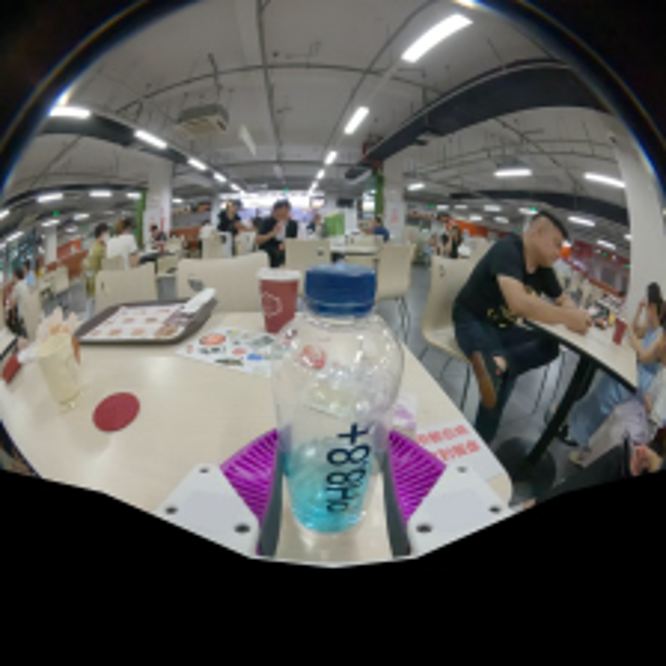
**Need to know the nearer one: the spot at column 420, row 426 or the red cup at column 280, row 301. Answer not visible if you can't see it.**
spot at column 420, row 426

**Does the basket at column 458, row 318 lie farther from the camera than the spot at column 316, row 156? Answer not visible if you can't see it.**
not visible

**For this image, determine the depth of the dark tray. (Unit: inches) A rough figure will do. Answer not visible if you can't see it.**
21

**Where in the image can you see any table? Answer not visible if you can't see it.**
column 179, row 417

